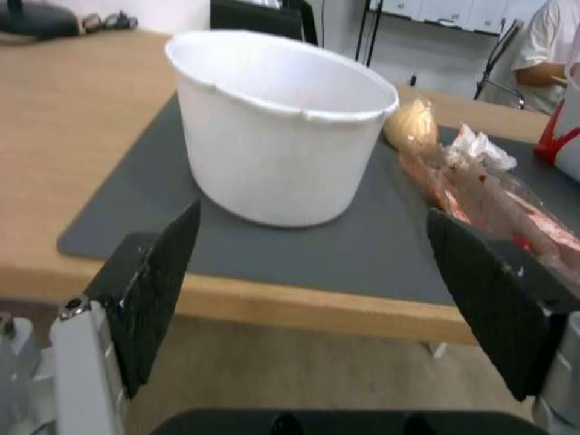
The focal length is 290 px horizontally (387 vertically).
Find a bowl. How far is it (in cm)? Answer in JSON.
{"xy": [278, 150], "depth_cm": 23.6}
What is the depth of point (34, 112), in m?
0.361
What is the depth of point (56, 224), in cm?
23.9
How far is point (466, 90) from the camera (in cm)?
300.0
